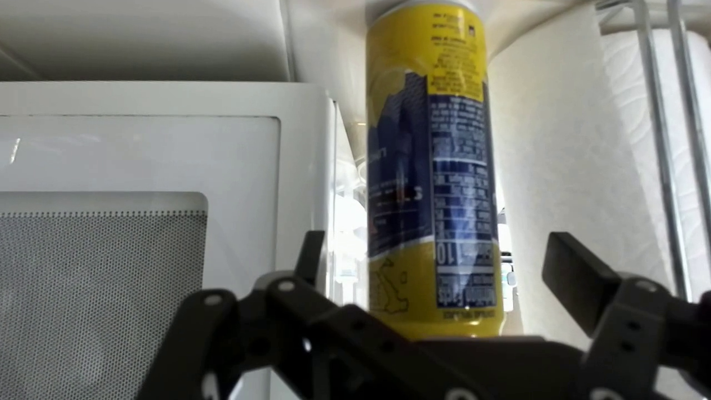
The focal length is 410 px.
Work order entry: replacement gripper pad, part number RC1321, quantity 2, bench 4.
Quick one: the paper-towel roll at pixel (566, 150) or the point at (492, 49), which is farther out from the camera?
The point at (492, 49).
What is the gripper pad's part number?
RC1321
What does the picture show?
A black gripper is in front of a yellow and blue can that stands between a white appliance with a mesh panel and white paper rolls by a metal wire rack.
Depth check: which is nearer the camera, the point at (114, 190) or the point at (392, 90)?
The point at (392, 90).
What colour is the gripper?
Black
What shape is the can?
It is a tall cylinder.
